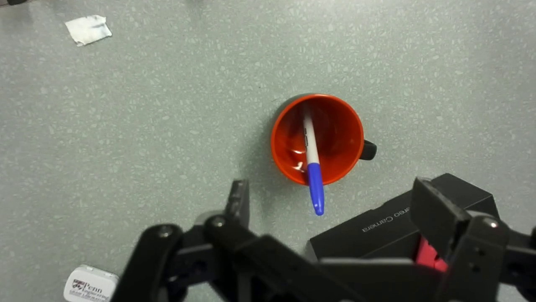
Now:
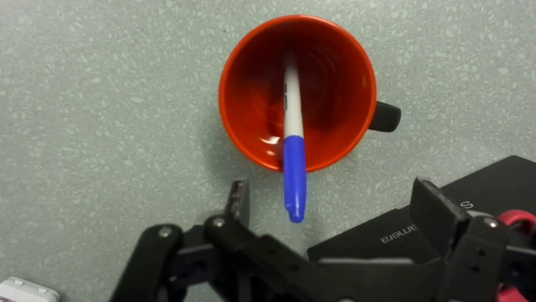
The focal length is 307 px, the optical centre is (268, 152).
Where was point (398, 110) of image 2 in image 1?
[376, 146]
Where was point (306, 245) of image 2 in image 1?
[309, 236]
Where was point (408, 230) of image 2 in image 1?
[379, 223]
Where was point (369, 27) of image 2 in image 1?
[355, 88]
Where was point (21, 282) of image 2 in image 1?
[92, 268]
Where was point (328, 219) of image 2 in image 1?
[324, 217]
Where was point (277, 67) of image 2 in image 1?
[296, 114]
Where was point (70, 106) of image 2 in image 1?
[144, 135]
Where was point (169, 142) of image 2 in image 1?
[215, 162]
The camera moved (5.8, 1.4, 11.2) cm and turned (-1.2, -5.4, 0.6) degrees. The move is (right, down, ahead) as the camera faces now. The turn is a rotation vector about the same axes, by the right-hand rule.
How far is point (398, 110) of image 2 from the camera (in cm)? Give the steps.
Match in image 1: (376, 146)
Lens distortion: small
Corrected for the turn = (376, 146) rotated by (1.2, 5.4, -0.6) degrees = (410, 138)
Disparity in y = 138 - 110 = 28 px
Pixels from centre = 138 - 152 = -14 px
Depth = (focal length * move down - pixels from centre * move ahead) / disparity = (307 * 1.4 - (-14) * 11.2) / 28 = (429.8 - (-156.8)) / 28 = 586.6 / 28 = 20.9 cm
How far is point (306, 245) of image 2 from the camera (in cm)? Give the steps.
Match in image 1: (309, 236)
Lens distortion: small
Corrected for the turn = (309, 236) rotated by (1.2, 5.4, -0.6) degrees = (339, 230)
Disparity in x = 339 - 306 = 33 px
Pixels from centre = 339 - 268 = 71 px
Depth = (focal length * move right - pixels from centre * move ahead) / disparity = (307 * 5.8 - 71 * 11.2) / 33 = (1780.6 - 795.2) / 33 = 985.4 / 33 = 29.9 cm
